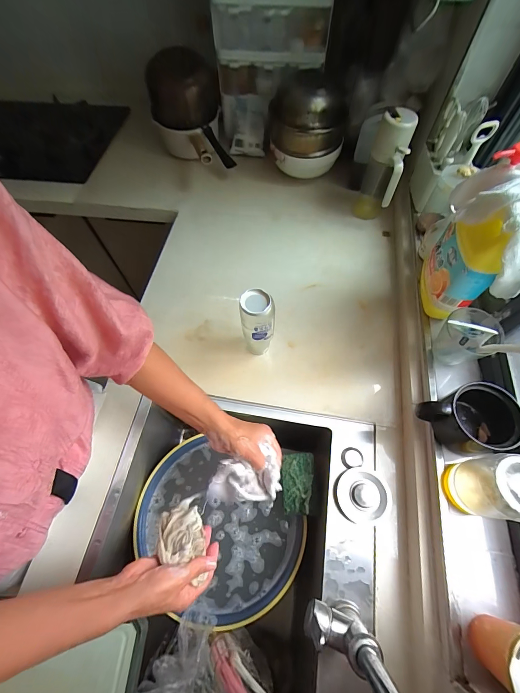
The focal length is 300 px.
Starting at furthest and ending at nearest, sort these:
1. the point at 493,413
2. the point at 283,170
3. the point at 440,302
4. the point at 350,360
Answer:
the point at 283,170
the point at 350,360
the point at 440,302
the point at 493,413

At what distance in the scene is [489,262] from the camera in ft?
1.384

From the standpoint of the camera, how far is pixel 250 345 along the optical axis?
62.3 cm

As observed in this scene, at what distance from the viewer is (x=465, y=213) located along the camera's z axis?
0.447 metres

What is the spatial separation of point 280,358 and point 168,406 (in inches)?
10.29

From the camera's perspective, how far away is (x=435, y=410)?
44.0cm

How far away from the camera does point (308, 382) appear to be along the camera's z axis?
60.5 centimetres

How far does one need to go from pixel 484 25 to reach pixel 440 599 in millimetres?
913

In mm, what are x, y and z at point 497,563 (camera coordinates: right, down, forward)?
(321, 293, 402)

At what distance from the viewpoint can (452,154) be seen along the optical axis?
61.8cm

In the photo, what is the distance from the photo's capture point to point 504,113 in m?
0.554

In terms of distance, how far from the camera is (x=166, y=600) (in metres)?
0.358

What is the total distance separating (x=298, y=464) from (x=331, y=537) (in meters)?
0.136

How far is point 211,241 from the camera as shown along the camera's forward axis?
78.4 cm

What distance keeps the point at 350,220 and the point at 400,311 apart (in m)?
0.318

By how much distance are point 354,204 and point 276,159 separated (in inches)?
9.89

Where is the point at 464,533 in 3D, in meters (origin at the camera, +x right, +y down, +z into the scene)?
(0.294, 0.267, 0.426)

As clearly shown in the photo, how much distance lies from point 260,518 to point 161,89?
3.779ft

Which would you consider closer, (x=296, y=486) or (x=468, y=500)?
(x=468, y=500)

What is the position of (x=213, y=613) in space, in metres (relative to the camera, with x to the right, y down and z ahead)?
(-0.080, 0.461, 0.512)

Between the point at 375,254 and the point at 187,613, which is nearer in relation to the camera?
the point at 187,613

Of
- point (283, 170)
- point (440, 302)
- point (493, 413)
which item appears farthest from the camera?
point (283, 170)

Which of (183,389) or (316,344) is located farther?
(316,344)
